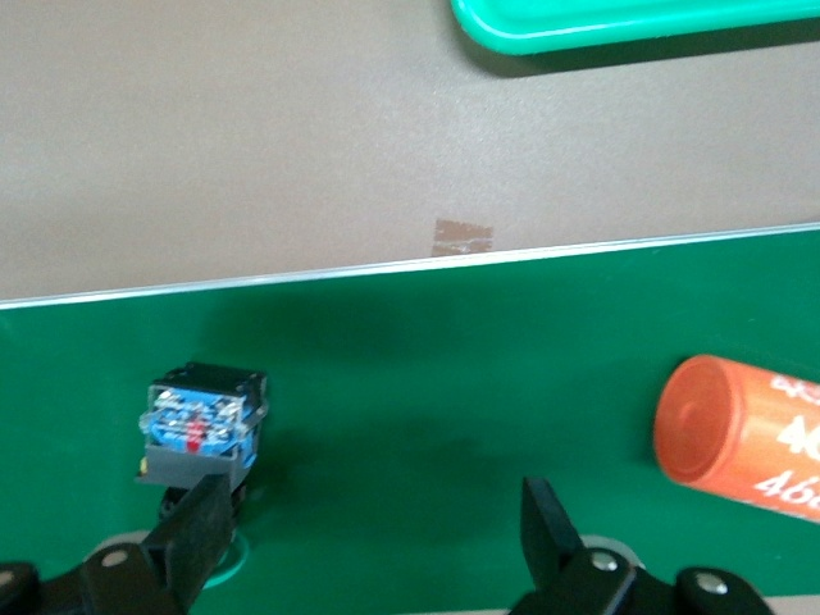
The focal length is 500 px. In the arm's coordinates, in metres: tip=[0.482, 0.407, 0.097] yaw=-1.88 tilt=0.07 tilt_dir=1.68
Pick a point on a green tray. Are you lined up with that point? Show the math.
Green tray: pixel (510, 26)
Where the gripper would land: (390, 448)
Gap right in the picture ≈ 0.052 m
Gap up in the picture ≈ 0.173 m
Picture right, in the arm's axes = (cos(yaw), sin(yaw)) = (cos(-1.88), sin(-1.88)) = (-0.304, -0.953)
Picture up, in the arm's axes = (-sin(yaw), cos(yaw)) = (0.953, -0.304)
Move = gap right × picture right + gap up × picture up = 0.052 × (-0.304, -0.953) + 0.173 × (0.953, -0.304) = (0.149, -0.102) m
Goal = tip + move = (0.482, 0.407) + (0.149, -0.102) = (0.631, 0.305) m
Length of the move = √(0.149² + (-0.102)²) = 0.181 m
Lined up (within 0.02 m)? 0.181 ≥ 0.02, so no
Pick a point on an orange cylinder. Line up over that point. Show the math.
Orange cylinder: pixel (736, 423)
Where the gripper would land: (390, 448)
Gap right in the picture ≈ 0.115 m
Gap up in the picture ≈ 0.022 m
Picture right, in the arm's axes = (cos(yaw), sin(yaw)) = (cos(-1.88), sin(-1.88)) = (-0.304, -0.953)
Picture up, in the arm's axes = (-sin(yaw), cos(yaw)) = (0.953, -0.304)
Move = gap right × picture right + gap up × picture up = 0.115 × (-0.304, -0.953) + 0.022 × (0.953, -0.304) = (-0.014, -0.116) m
Goal = tip + move = (0.482, 0.407) + (-0.014, -0.116) = (0.468, 0.291) m
Length of the move = √((-0.014)² + (-0.116)²) = 0.117 m
Lined up before moving (within 0.02 m)? 0.117 ≥ 0.02, so no
